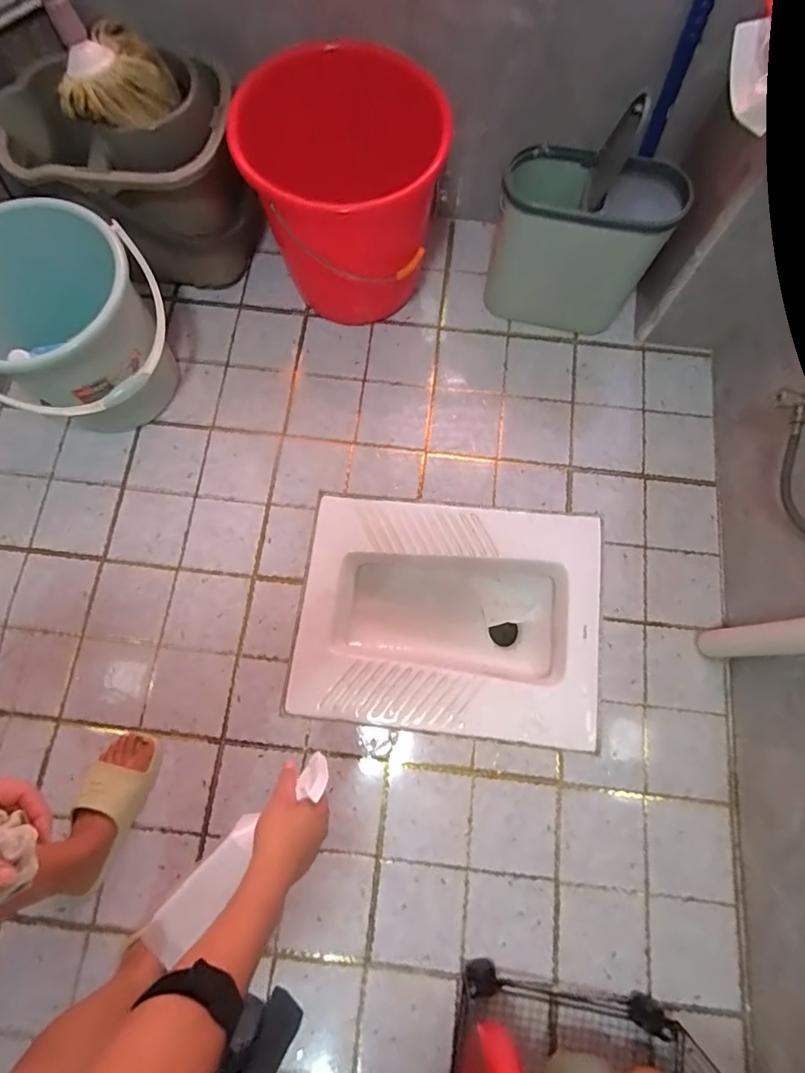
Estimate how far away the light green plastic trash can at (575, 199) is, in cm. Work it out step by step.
Opposite edges: (648, 94), (497, 317)
True span ≈ 51.8 cm
Span in pixels = √((648 - 497)² + (317 - 94)²) = 269 px
Focal length ≈ 510 px
Depth = focal length · true span / span in pixels = 510 · 51.8 / 269 = 98.2 cm
